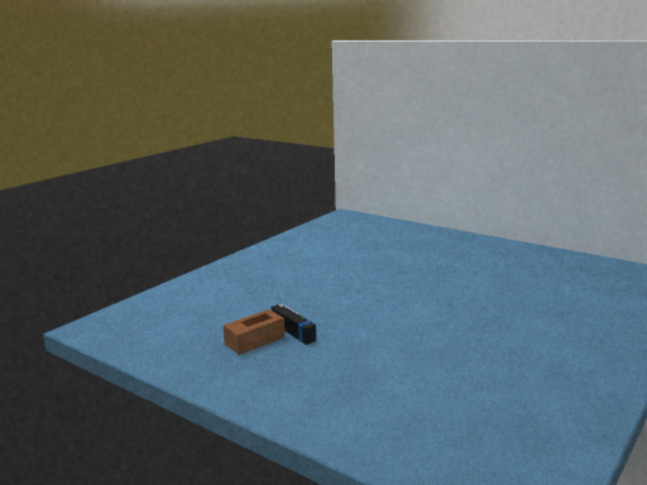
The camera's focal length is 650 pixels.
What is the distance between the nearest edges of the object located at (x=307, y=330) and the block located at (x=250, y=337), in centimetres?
0.9 cm.

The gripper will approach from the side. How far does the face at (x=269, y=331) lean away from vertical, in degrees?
1 deg.

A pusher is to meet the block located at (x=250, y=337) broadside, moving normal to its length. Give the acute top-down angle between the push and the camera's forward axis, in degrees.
38 deg.

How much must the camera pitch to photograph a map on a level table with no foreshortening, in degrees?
70 deg.

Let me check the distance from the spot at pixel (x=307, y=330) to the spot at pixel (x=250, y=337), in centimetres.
7.7 cm.

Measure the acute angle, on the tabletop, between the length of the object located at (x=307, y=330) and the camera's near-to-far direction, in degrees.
35 deg.

